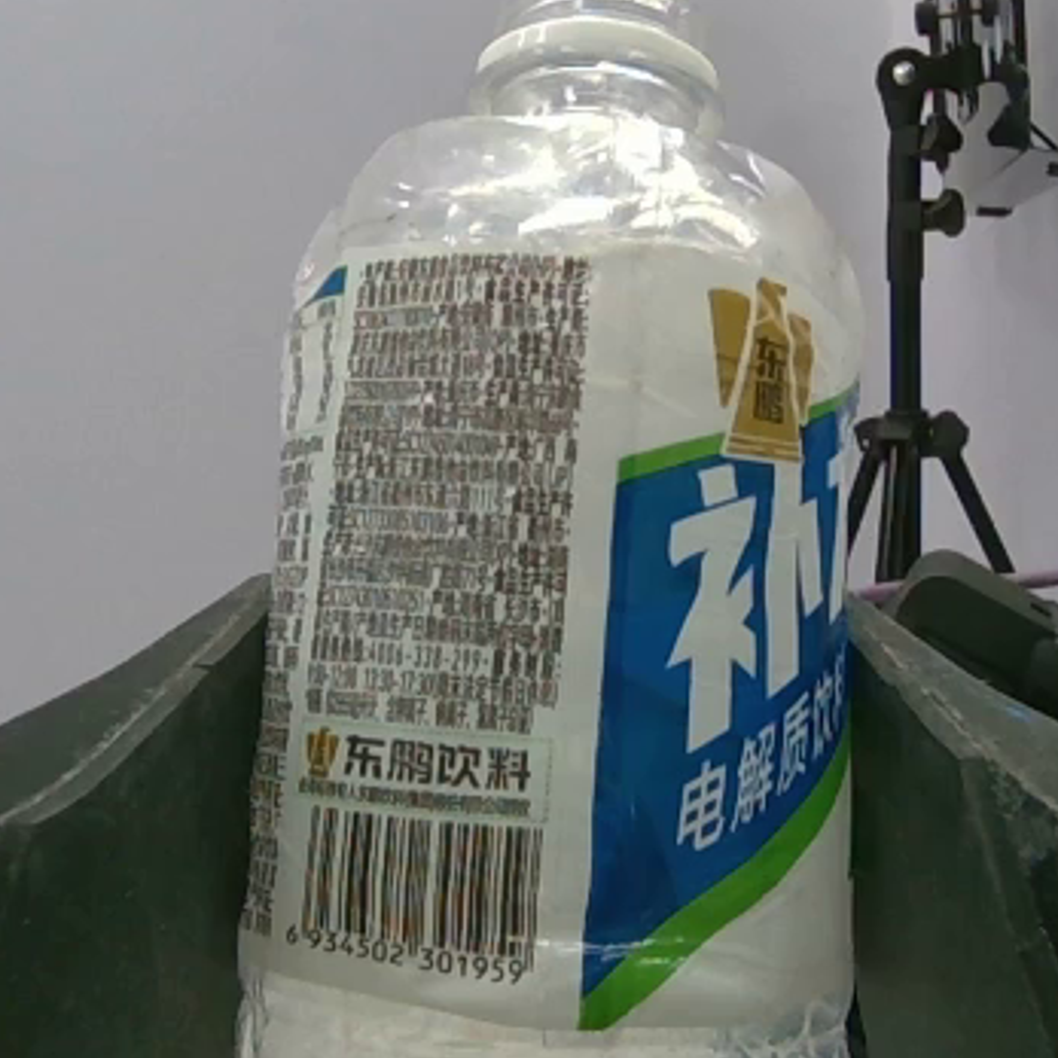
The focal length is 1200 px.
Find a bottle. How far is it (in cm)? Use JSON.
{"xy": [547, 928], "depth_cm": 10.3}
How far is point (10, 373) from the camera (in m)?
0.657
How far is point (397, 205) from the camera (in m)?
0.116
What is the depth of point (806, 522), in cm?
11.5
